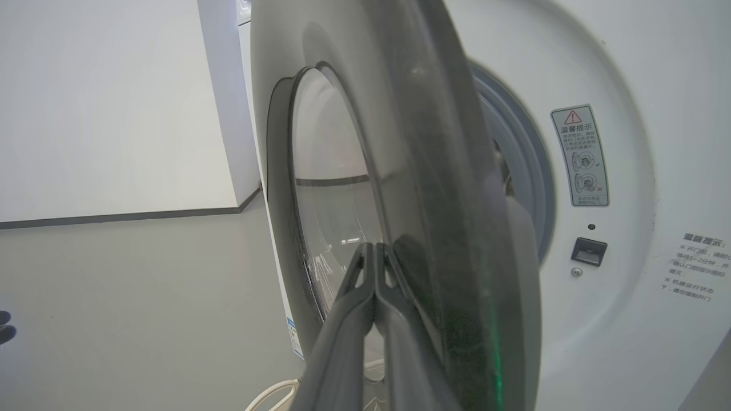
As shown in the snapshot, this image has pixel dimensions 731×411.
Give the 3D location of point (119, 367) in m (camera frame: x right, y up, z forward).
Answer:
(-0.571, -0.382, 0.627)

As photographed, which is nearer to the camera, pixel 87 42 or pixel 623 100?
pixel 623 100

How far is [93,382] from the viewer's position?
58.8cm

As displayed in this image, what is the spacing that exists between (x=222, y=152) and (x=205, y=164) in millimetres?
102

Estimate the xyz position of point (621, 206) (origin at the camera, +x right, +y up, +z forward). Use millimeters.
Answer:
(194, -2, 205)

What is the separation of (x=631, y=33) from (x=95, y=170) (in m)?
1.895

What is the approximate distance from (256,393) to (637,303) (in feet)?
2.245

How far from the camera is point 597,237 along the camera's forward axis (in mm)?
222

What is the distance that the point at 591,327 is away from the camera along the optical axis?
0.780ft

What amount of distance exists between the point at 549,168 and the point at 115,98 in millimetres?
1683

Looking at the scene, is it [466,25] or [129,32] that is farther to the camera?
[129,32]

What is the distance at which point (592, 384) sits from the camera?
239mm

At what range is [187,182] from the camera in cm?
136.8

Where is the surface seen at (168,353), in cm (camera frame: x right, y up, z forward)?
(-50.2, -38.4, 70.5)

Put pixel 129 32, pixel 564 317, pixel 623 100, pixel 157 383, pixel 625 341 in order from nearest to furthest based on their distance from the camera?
pixel 623 100
pixel 625 341
pixel 564 317
pixel 157 383
pixel 129 32

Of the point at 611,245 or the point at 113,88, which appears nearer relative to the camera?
the point at 611,245

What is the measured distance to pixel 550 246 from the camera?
0.247 metres

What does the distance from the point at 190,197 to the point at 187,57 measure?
64.2 cm

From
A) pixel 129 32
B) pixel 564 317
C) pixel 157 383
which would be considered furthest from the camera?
pixel 129 32

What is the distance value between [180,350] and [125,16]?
1329 millimetres

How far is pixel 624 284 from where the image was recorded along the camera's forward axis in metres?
0.212

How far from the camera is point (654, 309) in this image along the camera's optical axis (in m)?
0.196

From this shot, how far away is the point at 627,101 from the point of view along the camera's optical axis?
0.179 metres
